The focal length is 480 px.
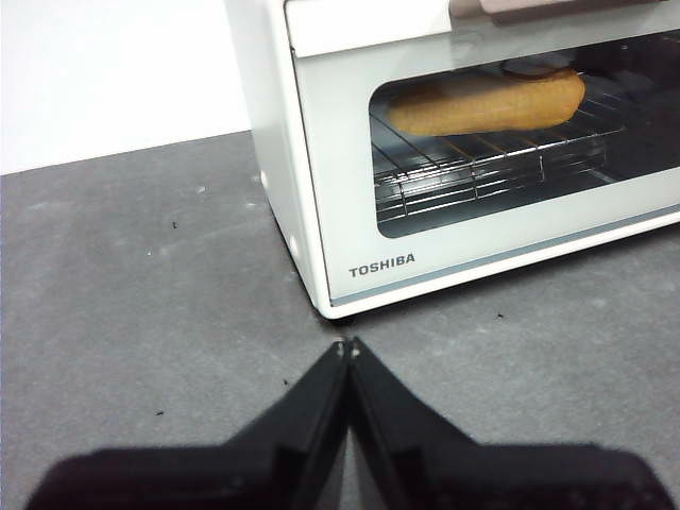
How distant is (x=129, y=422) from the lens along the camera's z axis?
269mm

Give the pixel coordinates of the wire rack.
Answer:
(488, 170)

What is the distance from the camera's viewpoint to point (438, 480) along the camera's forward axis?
5.2 centimetres

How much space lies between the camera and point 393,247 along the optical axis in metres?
0.278

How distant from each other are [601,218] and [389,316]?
0.503 ft

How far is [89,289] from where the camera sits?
38.5 cm

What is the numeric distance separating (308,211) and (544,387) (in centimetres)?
15.7

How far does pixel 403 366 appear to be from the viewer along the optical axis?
284 millimetres

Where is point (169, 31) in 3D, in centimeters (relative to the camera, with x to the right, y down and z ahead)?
(-22.3, -28.0, 60.6)

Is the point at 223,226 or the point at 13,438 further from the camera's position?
the point at 223,226

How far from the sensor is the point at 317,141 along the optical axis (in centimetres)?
23.1

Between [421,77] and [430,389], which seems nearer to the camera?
[421,77]

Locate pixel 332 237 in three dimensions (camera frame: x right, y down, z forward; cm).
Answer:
(-0.9, -1.0, 26.3)

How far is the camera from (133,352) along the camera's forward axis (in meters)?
0.318

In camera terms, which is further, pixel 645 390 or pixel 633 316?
pixel 633 316

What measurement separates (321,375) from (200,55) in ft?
2.057

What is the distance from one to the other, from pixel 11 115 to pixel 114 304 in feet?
1.317

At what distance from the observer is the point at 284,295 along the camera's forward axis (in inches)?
13.91
